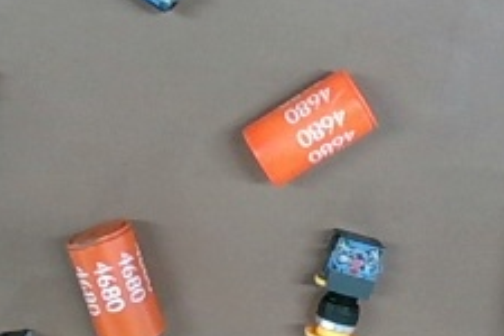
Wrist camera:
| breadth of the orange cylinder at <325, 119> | 4.7 centimetres |
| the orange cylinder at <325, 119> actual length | 8.1 centimetres |
